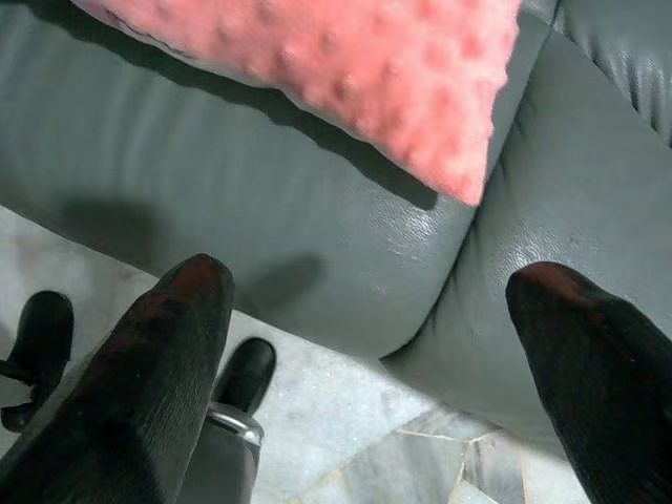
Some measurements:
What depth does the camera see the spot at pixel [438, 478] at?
67.3 centimeters.
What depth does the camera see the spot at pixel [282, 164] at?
23.0 centimeters.
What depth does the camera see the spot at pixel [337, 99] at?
18.2 centimeters.
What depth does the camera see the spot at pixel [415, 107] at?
17.8 centimeters.
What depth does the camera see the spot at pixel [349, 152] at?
23.8 centimeters.
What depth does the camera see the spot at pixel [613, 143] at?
27.4 centimeters.
